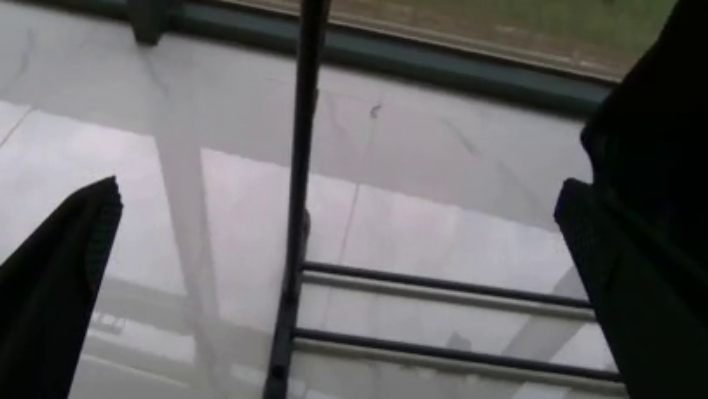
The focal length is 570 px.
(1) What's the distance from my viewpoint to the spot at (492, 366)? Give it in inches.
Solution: 41.5 in, roughly.
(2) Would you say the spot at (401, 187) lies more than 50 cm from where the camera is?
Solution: yes
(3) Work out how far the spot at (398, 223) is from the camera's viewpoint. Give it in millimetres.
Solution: 1216 mm.
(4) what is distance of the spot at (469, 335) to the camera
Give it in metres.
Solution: About 1.087 m.
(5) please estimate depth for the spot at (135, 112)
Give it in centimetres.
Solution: It's 127.3 cm away.
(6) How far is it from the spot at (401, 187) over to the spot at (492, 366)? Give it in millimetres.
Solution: About 423 mm apart.
